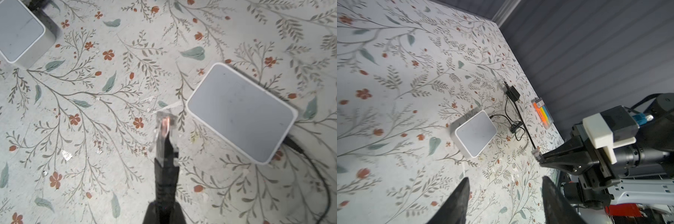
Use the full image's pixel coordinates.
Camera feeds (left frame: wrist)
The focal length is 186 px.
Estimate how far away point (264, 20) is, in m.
0.25
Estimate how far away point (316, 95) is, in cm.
21.9
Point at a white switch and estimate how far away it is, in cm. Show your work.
Pixel: (242, 113)
Edge pixels: (222, 139), (258, 85)
Size in the image = √((258 - 222)² + (139 - 85)²) = 65 px
True size ≈ 7.1 cm
Distance = focal length × true size / size in the image = 186 × 7.1 / 65 = 20.3 cm
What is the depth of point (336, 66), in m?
0.22
